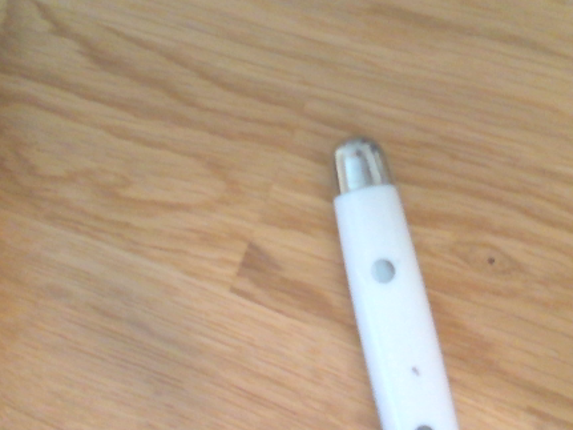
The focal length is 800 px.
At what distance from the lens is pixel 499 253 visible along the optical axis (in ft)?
0.644

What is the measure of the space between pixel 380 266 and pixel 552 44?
7.5 cm

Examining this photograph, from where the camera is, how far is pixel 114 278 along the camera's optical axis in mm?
198

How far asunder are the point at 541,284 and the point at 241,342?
0.240 ft

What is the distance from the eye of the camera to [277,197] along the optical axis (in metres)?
0.200

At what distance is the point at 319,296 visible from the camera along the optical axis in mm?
195

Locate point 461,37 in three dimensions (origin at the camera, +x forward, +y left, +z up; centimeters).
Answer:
(20.6, -4.5, 4.5)

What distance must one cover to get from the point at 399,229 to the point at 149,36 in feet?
0.271

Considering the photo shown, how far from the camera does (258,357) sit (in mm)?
193

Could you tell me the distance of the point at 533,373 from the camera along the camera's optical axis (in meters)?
0.191

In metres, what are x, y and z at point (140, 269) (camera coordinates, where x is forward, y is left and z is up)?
(0.198, 0.036, -0.013)

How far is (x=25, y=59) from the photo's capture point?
0.208 m

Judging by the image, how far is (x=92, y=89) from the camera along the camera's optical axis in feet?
0.676

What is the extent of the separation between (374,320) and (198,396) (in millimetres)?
46

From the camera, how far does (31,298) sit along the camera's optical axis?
0.197 m

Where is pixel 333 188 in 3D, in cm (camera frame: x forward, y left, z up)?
(19.8, -1.1, 0.7)

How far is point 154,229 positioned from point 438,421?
81mm

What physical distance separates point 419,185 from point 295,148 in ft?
0.105
